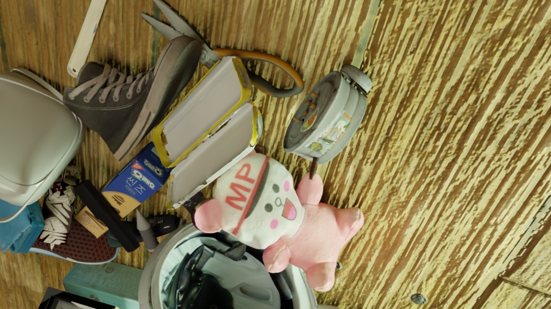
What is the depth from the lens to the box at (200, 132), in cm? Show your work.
Edges: (236, 56), (174, 207)
Actual size across the line of sight: about 20.7 cm
Size in the image = sqrt((236 - 174)^2 + (207 - 56)^2) = 163 px
Focal length: about 540 px
Depth = focal length * actual size / size in the image = 540 * 20.7 / 163 = 68.6 cm
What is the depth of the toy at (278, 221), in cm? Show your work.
Edges: (197, 206), (333, 286)
Actual size across the line of sight: about 20.7 cm
Size in the image = sqrt((333 - 197)^2 + (286 - 206)^2) = 158 px
Depth = focal length * actual size / size in the image = 540 * 20.7 / 158 = 70.7 cm
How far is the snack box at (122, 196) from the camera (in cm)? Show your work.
Edges: (87, 230), (160, 160)
Actual size across the line of sight: about 15.9 cm
Size in the image = sqrt((160 - 87)^2 + (230 - 160)^2) = 101 px
Depth = focal length * actual size / size in the image = 540 * 15.9 / 101 = 85.0 cm
